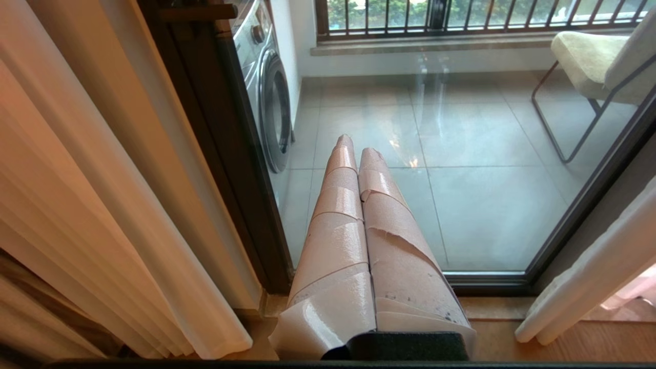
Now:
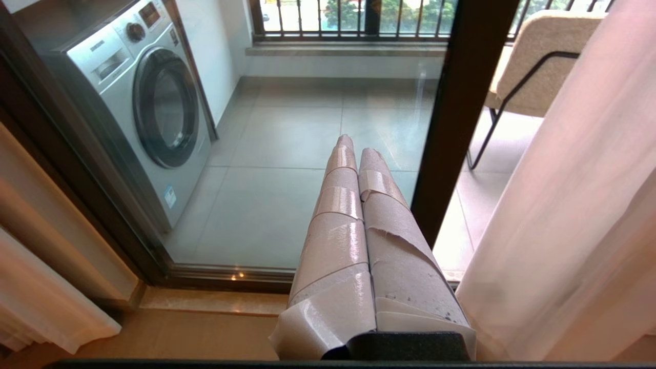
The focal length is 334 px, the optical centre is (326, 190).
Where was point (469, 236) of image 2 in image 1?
hidden
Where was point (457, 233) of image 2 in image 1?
hidden
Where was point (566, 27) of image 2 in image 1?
out of view
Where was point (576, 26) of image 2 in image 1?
out of view
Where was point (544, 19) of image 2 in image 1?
out of view
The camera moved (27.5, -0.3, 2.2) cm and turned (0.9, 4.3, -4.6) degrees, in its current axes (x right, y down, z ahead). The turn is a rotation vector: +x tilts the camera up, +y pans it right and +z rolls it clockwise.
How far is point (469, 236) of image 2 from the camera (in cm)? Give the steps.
In image 1: hidden, so can't triangulate
Depth by eye ≈ 148.0 cm
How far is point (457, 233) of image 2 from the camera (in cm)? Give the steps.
In image 1: hidden, so can't triangulate
Depth by eye ≈ 149.2 cm
